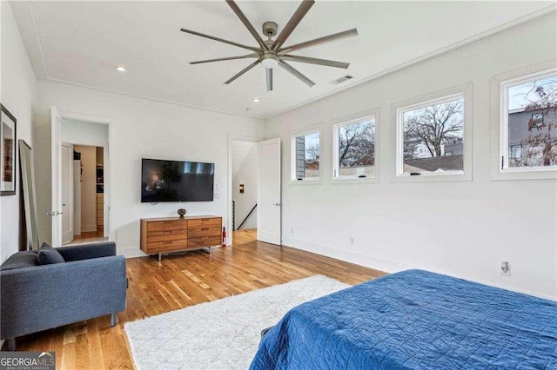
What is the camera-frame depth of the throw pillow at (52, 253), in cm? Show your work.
Edge pixels: (37, 260), (64, 260)
Physical size across the view ≈ 22.5 cm
Size in the image = 64 - 37 = 27 px
Focal length ≈ 280 px
Depth = focal length · physical size / size in the image = 280 · 22.5 / 27 = 233.3 cm
